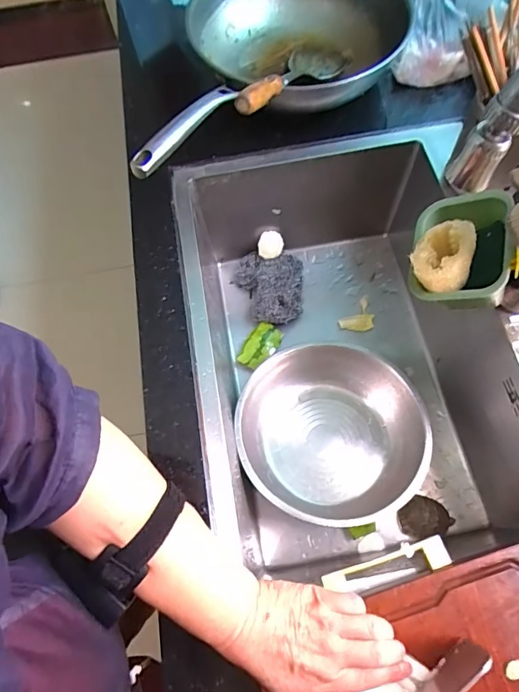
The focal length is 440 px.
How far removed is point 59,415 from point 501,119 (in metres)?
0.309

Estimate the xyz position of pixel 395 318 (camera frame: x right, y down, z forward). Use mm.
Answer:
(274, -55, 897)

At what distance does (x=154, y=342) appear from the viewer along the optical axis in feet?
1.814

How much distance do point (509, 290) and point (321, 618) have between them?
0.405 metres

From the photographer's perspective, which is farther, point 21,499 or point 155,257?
point 155,257

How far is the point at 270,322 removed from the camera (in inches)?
30.07

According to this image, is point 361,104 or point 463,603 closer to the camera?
point 463,603

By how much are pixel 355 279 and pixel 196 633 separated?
0.624m

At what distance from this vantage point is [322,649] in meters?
0.353

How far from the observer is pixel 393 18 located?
2.293 ft

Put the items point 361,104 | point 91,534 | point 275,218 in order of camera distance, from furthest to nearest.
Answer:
point 275,218, point 361,104, point 91,534

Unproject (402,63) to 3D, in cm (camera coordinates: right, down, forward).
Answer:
(22.1, -43.4, 68.2)

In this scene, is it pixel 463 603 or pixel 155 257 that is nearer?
pixel 463 603

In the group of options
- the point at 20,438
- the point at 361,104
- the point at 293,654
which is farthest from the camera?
the point at 361,104

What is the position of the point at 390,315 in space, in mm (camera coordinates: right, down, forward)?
(257, -61, 870)

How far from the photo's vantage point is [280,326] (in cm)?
77.4

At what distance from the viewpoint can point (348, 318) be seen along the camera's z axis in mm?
788

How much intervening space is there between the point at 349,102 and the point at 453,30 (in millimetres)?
166

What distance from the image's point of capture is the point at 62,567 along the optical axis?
346mm

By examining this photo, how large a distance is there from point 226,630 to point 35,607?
142 mm

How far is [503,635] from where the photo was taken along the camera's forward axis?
1.278 feet

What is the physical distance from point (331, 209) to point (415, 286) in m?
0.312

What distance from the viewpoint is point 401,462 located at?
2.047ft
